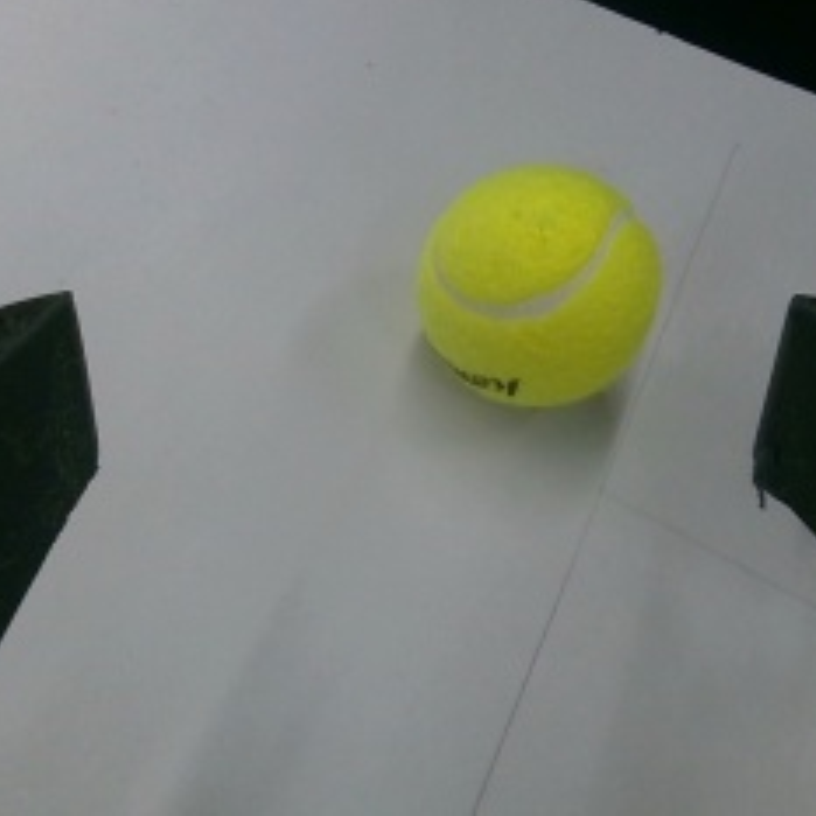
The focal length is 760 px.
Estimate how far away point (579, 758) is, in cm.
18.0
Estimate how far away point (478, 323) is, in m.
0.193
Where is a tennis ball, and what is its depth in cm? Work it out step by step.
Location: (541, 264)
Opposite edges: (418, 285), (660, 285)
Apparent size = 660 - 418 = 242 px
Physical size ~ 6.3 cm
Distance from the camera = focal length * physical size / apparent size = 760 * 6.3 / 242 = 19.8 cm
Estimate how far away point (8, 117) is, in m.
0.268
